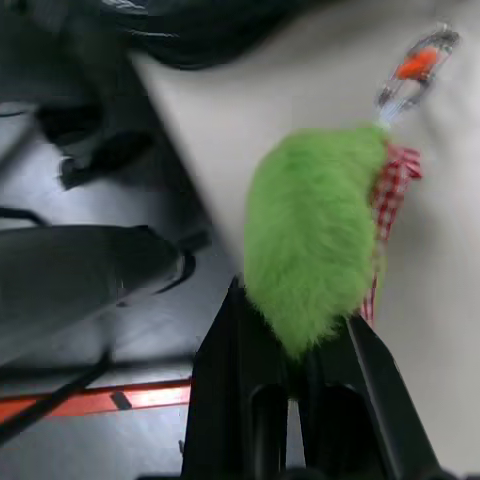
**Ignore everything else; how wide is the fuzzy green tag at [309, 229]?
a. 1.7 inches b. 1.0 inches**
b. 1.0 inches

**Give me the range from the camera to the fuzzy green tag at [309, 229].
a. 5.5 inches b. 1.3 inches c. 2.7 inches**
c. 2.7 inches

